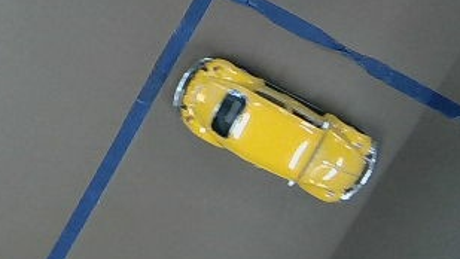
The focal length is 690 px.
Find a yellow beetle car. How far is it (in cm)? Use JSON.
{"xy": [237, 110], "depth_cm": 40.9}
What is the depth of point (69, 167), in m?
0.43
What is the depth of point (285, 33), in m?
0.42
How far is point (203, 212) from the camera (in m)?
0.44
